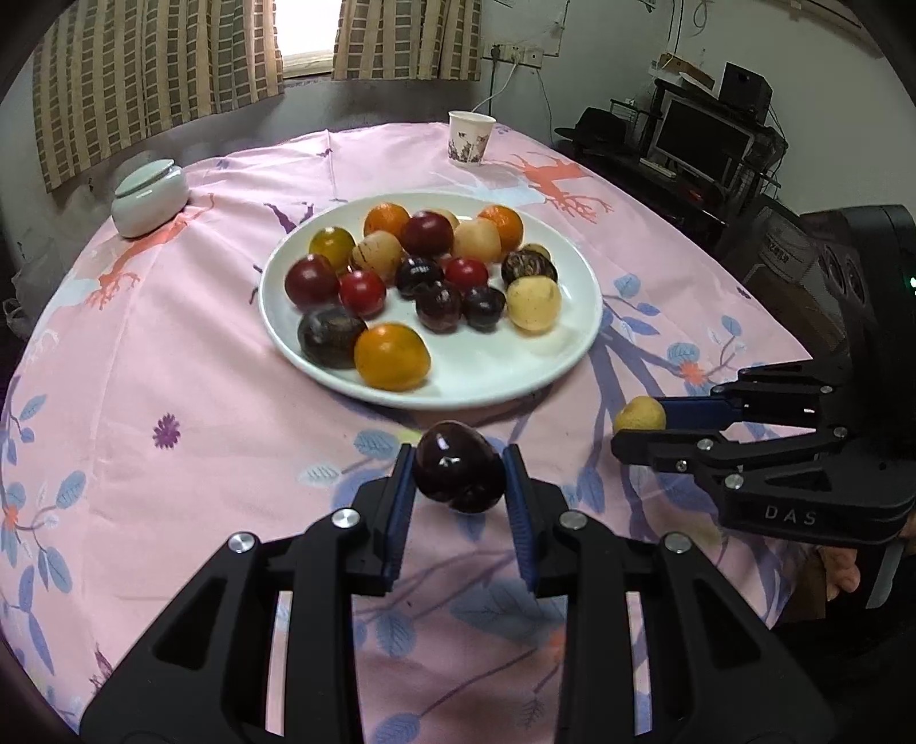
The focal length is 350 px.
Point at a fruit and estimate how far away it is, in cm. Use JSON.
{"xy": [393, 360], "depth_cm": 18.1}
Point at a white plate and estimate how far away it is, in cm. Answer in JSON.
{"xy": [478, 368], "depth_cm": 22.2}
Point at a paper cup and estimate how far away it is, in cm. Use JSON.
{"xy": [469, 130], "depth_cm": 42.9}
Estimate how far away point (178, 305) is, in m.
0.240
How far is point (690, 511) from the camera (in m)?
0.169
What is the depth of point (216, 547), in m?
0.132
